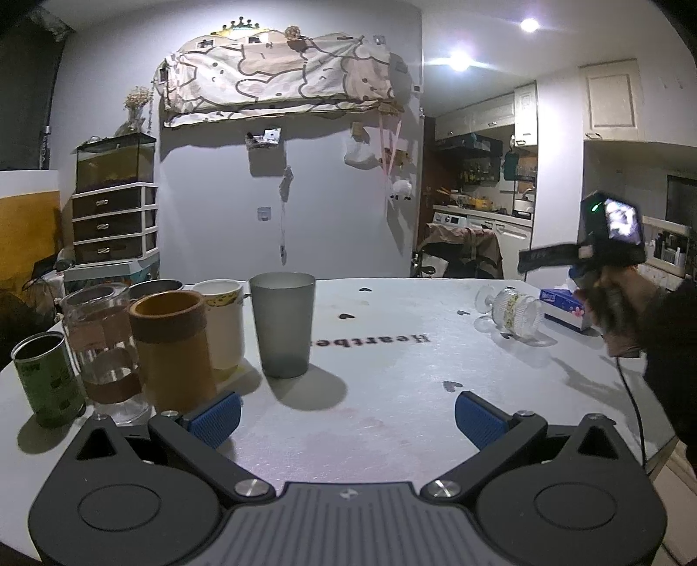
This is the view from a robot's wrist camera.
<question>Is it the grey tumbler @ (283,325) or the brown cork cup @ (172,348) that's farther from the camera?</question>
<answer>grey tumbler</answer>
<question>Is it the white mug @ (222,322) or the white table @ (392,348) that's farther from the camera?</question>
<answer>white table</answer>
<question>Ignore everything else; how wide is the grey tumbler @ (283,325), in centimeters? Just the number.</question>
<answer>6.5</answer>
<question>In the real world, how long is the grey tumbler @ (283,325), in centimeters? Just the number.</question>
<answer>12.7</answer>
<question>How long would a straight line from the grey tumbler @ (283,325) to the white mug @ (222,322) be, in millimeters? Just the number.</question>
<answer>72</answer>
